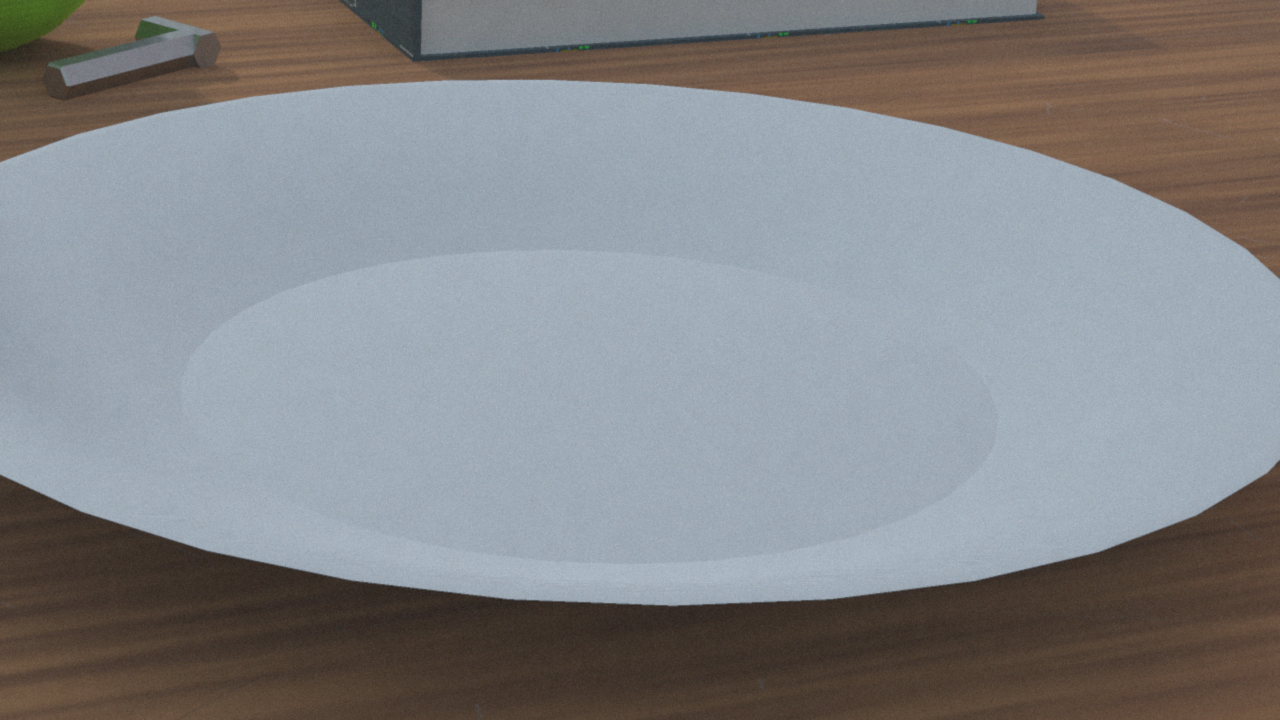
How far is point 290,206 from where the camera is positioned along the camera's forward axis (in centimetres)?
53.2

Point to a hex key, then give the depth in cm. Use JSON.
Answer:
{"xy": [133, 59], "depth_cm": 63.6}

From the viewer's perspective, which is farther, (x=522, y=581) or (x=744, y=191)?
(x=744, y=191)

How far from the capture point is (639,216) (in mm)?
546

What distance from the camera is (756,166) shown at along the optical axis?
1.823 ft

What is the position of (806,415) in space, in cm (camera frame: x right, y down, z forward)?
(2.7, 0.9, 46.8)

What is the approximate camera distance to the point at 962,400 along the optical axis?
477 mm

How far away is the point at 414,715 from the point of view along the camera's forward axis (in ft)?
1.235

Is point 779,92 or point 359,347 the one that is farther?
point 779,92

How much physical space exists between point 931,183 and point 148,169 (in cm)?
14.7

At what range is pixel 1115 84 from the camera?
676 millimetres

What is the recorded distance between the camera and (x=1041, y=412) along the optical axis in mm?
468

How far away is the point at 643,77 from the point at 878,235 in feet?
0.463

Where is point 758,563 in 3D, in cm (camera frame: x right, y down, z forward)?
(1.7, 2.9, 40.9)

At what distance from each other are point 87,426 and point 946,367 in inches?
5.83

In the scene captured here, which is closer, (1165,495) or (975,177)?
(1165,495)

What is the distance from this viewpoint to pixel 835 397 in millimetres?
476

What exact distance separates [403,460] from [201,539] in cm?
7.5
